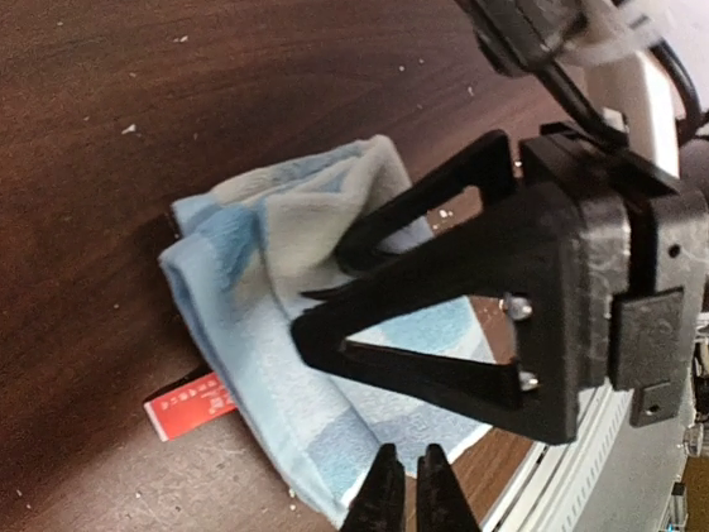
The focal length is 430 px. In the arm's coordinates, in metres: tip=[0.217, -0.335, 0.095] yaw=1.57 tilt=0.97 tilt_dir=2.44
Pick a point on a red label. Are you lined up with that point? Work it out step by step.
Red label: pixel (201, 399)
Spot straight below the gripper: (279, 418)
Gap right in the picture ~ -0.026 m
Gap up in the picture ~ 0.005 m
Picture right, in the arm's axes = (cos(yaw), sin(yaw)) = (cos(1.57), sin(1.57)) = (0.001, 1.000)
Picture up, in the arm's axes = (-sin(yaw), cos(yaw)) = (-1.000, 0.001)
Move = gap right * picture right + gap up * picture up = -0.026 * (0.001, 1.000) + 0.005 * (-1.000, 0.001) = (-0.005, -0.026) m
New position = tip + move = (0.217, -0.335) + (-0.005, -0.026) = (0.212, -0.361) m
Length of the move = sqrt((-0.005)**2 + (-0.026)**2) = 0.026 m
Lined up (within 0.02 m)? 0.026 >= 0.02, so no
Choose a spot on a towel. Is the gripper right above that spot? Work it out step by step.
Towel: pixel (260, 235)
Spot straight below the gripper: (279, 418)
Gap right in the picture ~ -0.015 m
Gap up in the picture ~ 0.065 m
Picture right, in the arm's axes = (cos(yaw), sin(yaw)) = (cos(1.57), sin(1.57)) = (0.001, 1.000)
Picture up, in the arm's axes = (-sin(yaw), cos(yaw)) = (-1.000, 0.001)
Move = gap right * picture right + gap up * picture up = -0.015 * (0.001, 1.000) + 0.065 * (-1.000, 0.001) = (-0.065, -0.015) m
New position = tip + move = (0.217, -0.335) + (-0.065, -0.015) = (0.152, -0.350) m
Length of the move = sqrt((-0.065)**2 + (-0.015)**2) = 0.067 m
Lined up (within 0.02 m)? 0.067 >= 0.02, so no
